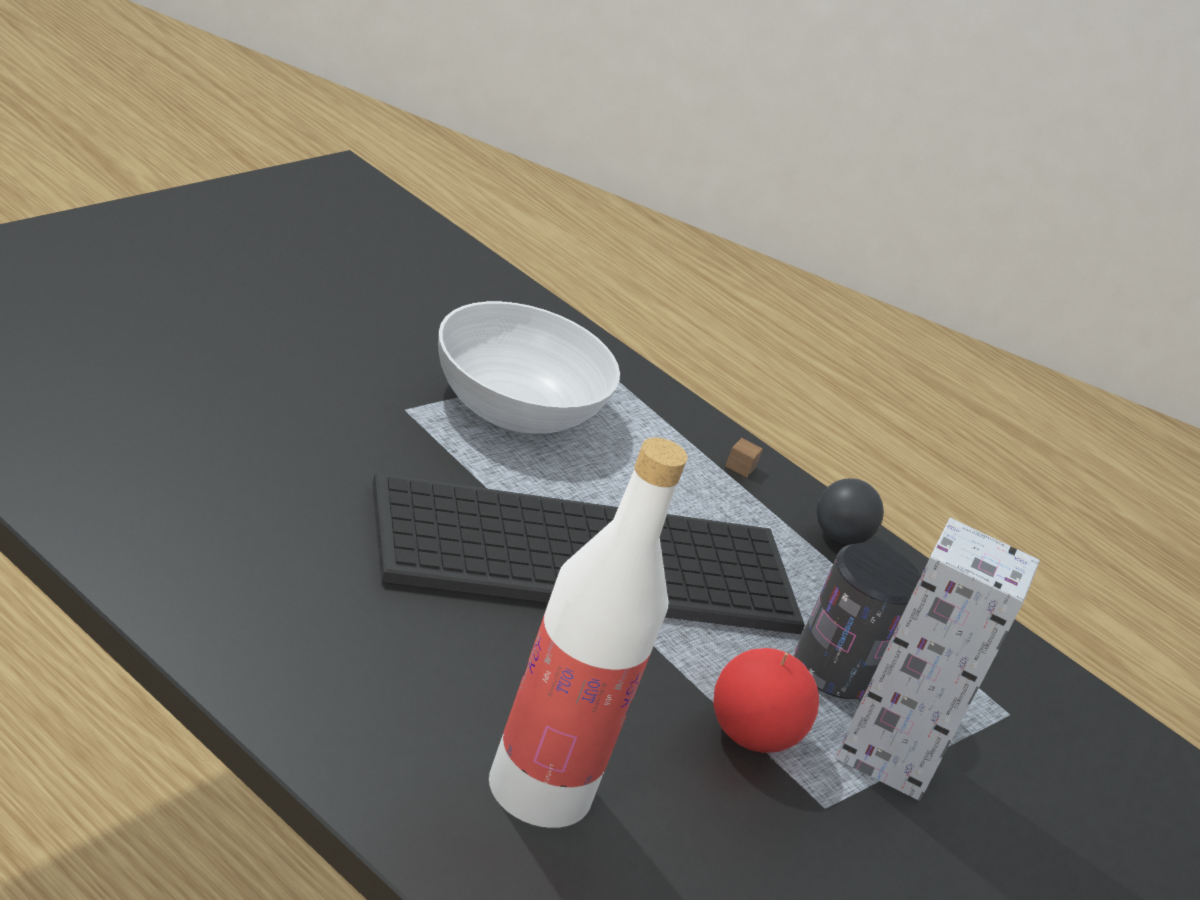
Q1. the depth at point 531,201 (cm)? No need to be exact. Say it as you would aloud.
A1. four hundred thirteen centimetres

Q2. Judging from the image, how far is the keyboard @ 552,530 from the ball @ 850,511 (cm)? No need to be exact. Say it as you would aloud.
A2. twenty-eight centimetres

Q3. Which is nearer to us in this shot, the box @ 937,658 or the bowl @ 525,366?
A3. the box

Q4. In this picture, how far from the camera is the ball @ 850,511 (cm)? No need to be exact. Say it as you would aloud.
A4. one hundred seventy-one centimetres

